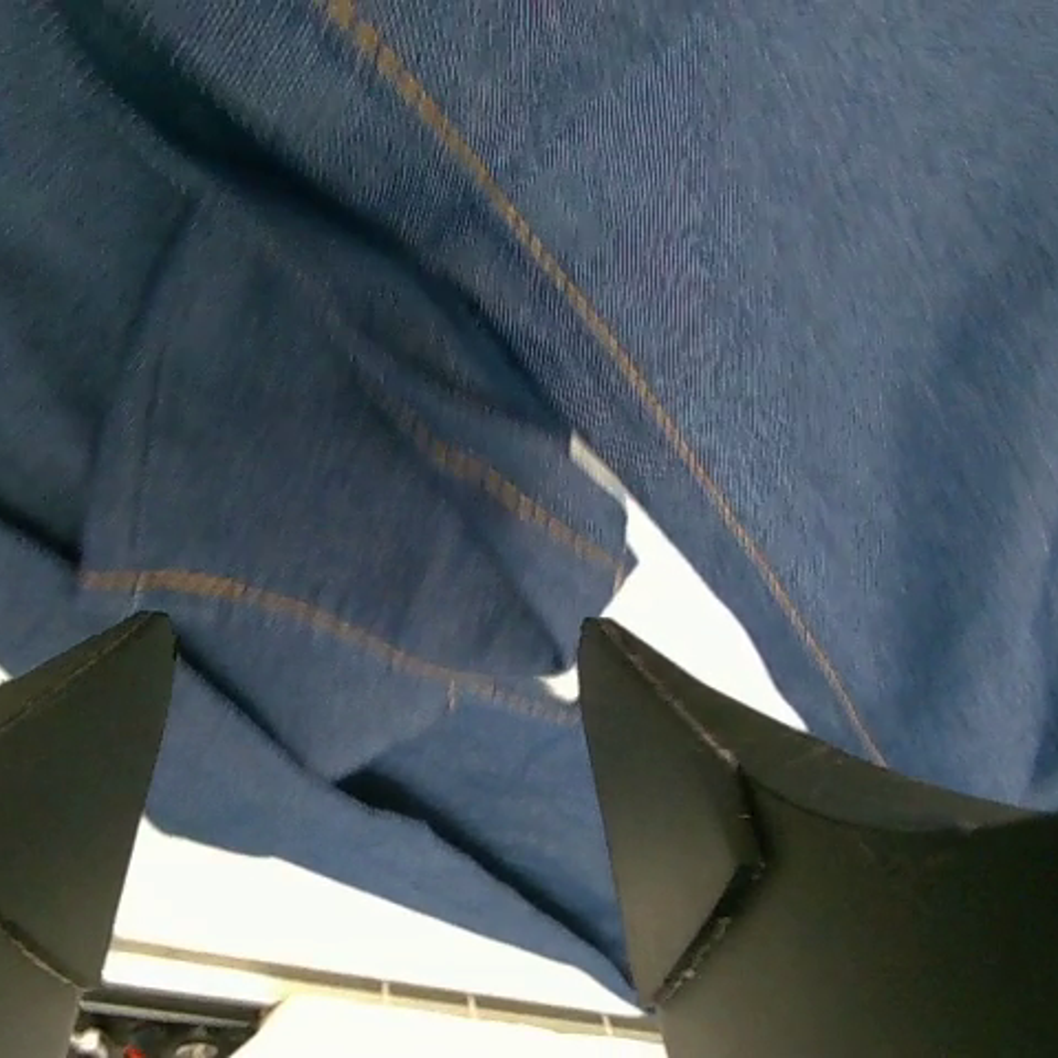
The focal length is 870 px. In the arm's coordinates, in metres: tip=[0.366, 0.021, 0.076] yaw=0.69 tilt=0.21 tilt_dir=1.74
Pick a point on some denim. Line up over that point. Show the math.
Denim: at (214, 314)
Spot straight below the gripper: (351, 432)
Offset right in the image ≈ -0.026 m
Offset up in the image ≈ 0.031 m
Image right, in the arm's axes = (cos(yaw), sin(yaw)) = (cos(0.69), sin(0.69)) = (0.771, 0.637)
Image up, in the arm's axes = (-sin(yaw), cos(yaw)) = (-0.637, 0.771)
Move = offset right * image right + offset up * image up = -0.026 * (0.771, 0.637) + 0.031 * (-0.637, 0.771) = (-0.040, 0.007) m
New position = tip + move = (0.366, 0.021) + (-0.040, 0.007) = (0.326, 0.028) m
Distance to move = sqrt((-0.040)^2 + 0.007^2) = 0.041 m
Lined up before the move (within 0.02 m)? 0.041 >= 0.02, so no
